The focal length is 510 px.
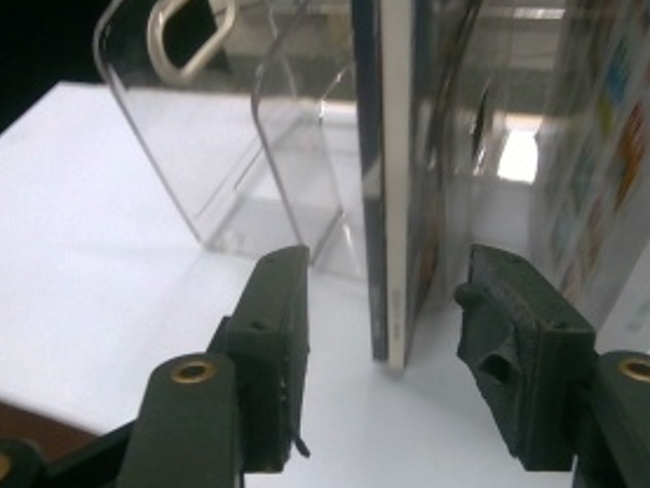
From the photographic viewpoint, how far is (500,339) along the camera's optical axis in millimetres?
83

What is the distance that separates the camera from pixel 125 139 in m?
0.435

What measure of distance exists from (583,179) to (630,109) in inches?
1.98

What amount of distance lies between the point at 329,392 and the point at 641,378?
7.71 inches

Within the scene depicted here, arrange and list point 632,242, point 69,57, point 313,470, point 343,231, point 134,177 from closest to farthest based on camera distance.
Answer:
point 632,242 < point 313,470 < point 343,231 < point 134,177 < point 69,57

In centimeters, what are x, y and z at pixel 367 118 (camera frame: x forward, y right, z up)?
(13.3, 1.1, 3.2)

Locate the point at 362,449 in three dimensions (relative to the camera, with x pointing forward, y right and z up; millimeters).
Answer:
(228, 17, -92)

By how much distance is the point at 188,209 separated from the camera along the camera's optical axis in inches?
12.22

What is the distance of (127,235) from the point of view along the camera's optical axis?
13.98 inches

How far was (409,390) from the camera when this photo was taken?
0.240 metres

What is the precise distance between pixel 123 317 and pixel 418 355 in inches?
6.97

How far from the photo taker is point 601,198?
0.161 meters

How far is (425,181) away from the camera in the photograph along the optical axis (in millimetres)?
167

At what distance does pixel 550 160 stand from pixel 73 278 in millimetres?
302

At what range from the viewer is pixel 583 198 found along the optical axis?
0.611ft

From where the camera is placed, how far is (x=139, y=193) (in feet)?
1.253

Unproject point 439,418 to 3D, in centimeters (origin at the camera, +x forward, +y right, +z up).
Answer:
(22.8, 5.2, -7.9)

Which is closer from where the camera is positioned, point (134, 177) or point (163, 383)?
point (163, 383)

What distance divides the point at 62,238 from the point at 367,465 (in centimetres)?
27.1

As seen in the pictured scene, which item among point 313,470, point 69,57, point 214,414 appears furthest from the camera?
point 69,57

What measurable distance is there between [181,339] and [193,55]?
6.25 inches

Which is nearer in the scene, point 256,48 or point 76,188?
point 256,48

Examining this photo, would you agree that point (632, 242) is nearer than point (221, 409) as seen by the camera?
No
